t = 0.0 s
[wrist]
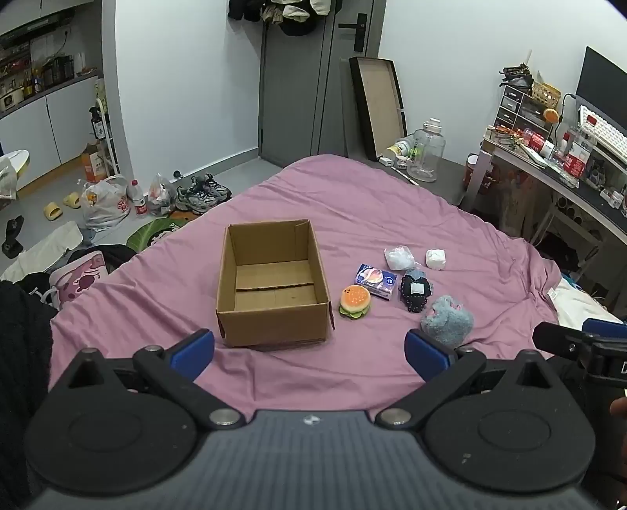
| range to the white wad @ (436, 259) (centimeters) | 56.7 |
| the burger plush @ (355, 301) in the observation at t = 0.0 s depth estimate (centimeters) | 46.7 |
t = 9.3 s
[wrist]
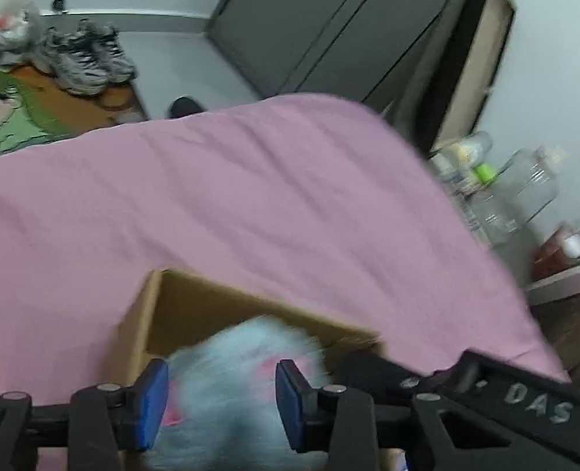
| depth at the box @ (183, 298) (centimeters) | 23.5 |
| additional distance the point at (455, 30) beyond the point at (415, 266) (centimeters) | 21.1 |
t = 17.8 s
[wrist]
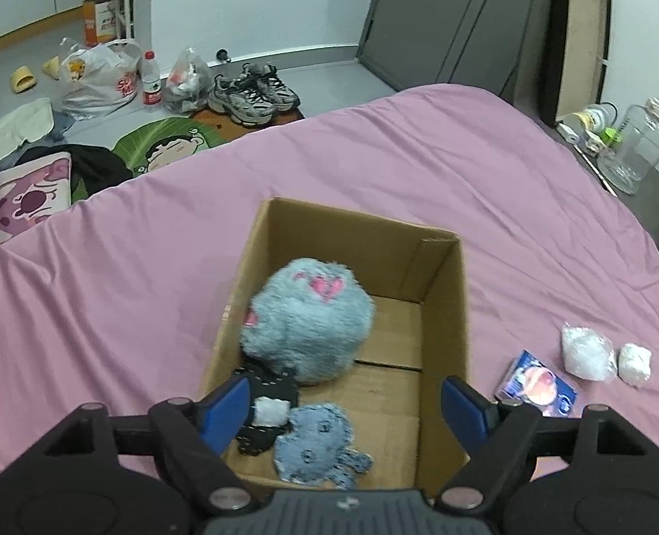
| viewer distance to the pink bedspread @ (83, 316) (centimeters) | 28.9 |
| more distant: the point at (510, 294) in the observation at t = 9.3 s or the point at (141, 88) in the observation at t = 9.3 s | point at (141, 88) in the observation at t = 9.3 s |
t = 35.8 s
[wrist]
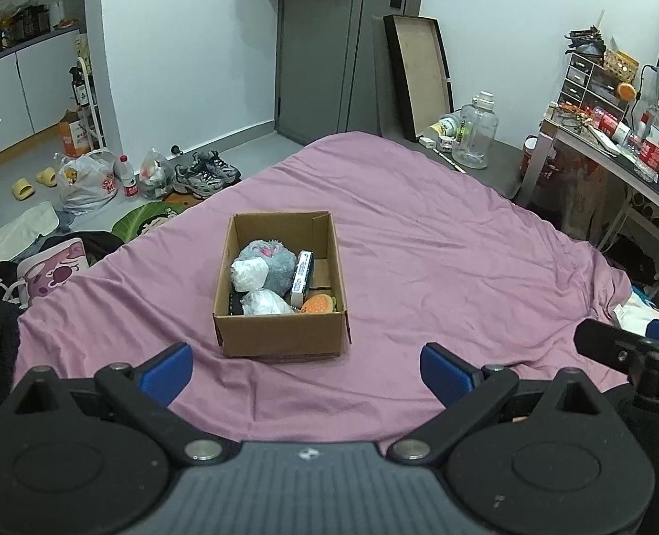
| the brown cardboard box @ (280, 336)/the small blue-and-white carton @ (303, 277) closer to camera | brown cardboard box |
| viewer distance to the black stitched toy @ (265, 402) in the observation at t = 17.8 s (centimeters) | 24.9 |
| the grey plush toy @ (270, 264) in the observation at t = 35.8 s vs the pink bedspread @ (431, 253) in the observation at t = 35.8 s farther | pink bedspread |
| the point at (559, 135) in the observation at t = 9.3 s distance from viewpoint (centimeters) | 95.0 |
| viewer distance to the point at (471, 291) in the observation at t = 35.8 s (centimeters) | 55.9 |
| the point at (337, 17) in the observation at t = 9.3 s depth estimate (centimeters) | 124.2 |
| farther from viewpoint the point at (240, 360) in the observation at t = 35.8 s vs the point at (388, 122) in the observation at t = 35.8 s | point at (388, 122) in the observation at t = 35.8 s |
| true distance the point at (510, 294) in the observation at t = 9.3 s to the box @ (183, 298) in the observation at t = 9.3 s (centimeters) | 56.5 |
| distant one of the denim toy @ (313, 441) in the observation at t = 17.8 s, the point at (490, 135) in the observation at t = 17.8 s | point at (490, 135) in the observation at t = 17.8 s |
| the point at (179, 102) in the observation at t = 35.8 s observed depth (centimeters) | 138.2 |
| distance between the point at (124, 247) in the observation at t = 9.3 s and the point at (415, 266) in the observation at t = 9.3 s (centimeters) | 34.3 |
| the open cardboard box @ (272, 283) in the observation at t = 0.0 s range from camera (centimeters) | 52.7 |
